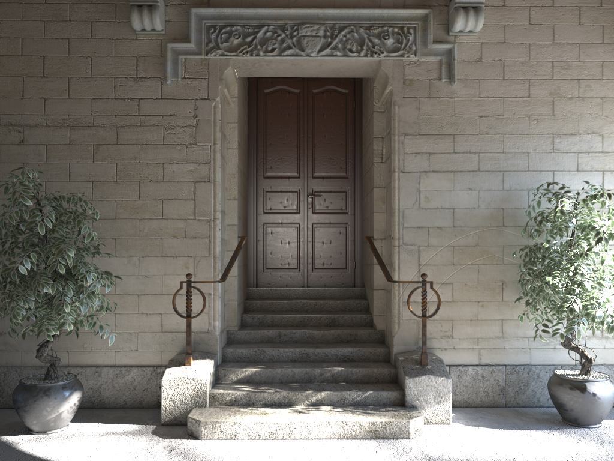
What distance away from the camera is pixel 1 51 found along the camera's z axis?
152 inches

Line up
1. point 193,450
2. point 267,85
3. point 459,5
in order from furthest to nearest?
point 267,85 > point 459,5 > point 193,450

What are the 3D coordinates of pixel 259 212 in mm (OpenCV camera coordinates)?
(-448, -404, 5058)

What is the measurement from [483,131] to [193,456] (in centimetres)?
294

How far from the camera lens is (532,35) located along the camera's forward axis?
12.8 ft

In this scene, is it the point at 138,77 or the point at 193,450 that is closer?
the point at 193,450

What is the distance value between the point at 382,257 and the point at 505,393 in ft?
4.43

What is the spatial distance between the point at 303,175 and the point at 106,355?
239 cm

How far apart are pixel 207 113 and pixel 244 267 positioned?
1485 millimetres

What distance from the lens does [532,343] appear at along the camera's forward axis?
12.7 ft

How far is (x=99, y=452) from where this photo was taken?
2.95m

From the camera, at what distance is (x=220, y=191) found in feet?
12.9

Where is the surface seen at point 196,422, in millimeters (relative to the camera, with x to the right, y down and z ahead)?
(-664, 1005, 3190)

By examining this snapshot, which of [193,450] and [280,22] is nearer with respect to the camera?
[193,450]

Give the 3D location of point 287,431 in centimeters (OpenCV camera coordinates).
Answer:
(-12, 105, 316)

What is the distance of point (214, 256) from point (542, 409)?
2.61 metres

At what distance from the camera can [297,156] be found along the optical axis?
5.07m

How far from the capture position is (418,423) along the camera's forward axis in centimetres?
323

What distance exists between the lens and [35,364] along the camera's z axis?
151 inches

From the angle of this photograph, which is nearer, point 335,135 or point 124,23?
point 124,23

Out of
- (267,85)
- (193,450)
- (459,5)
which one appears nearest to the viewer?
(193,450)

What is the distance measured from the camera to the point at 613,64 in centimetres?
390

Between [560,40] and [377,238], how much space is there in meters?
1.97
